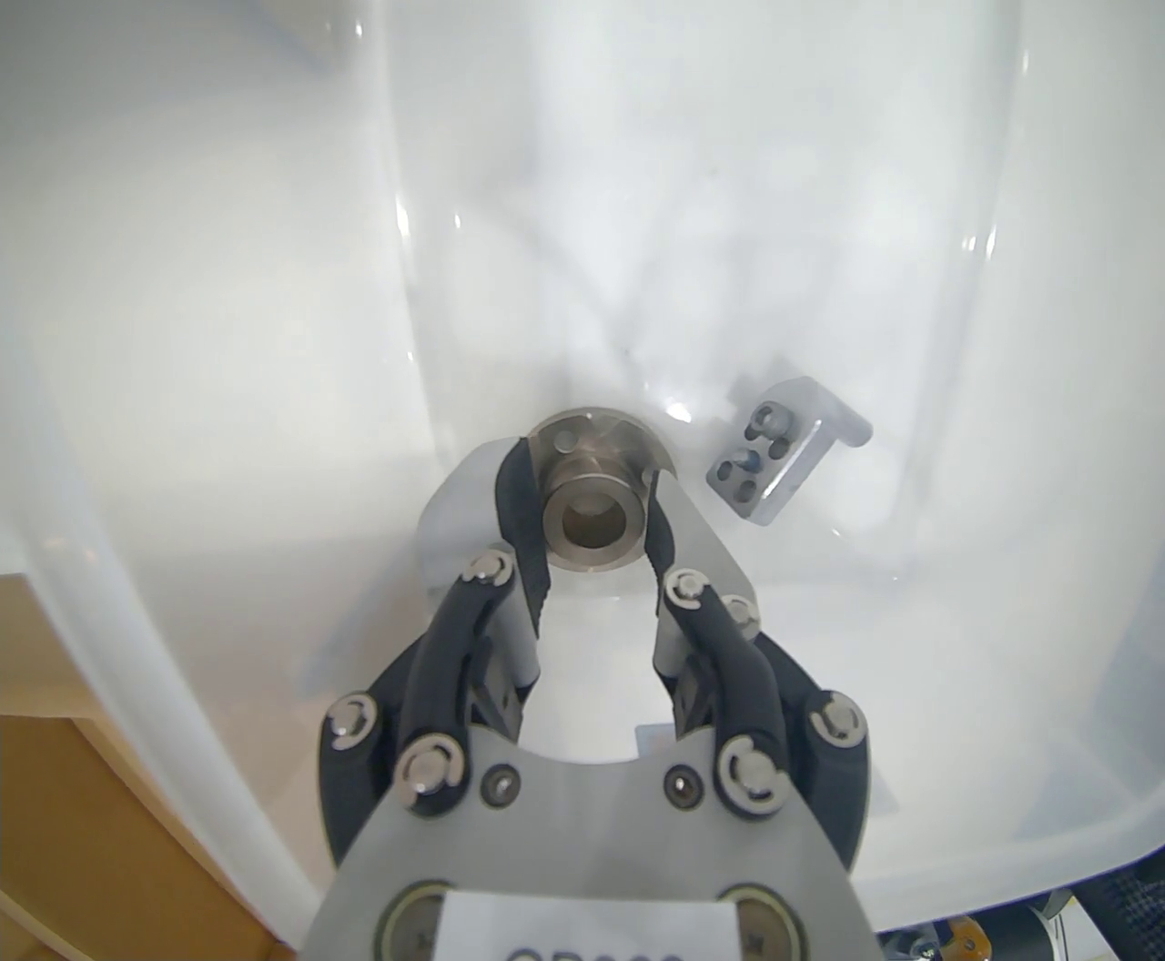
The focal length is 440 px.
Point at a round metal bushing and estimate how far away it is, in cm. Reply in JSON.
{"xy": [596, 459], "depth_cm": 13.1}
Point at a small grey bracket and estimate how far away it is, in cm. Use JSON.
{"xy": [795, 425], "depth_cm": 12.5}
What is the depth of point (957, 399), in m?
0.139
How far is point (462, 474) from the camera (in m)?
0.114
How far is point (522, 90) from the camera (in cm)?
10.8
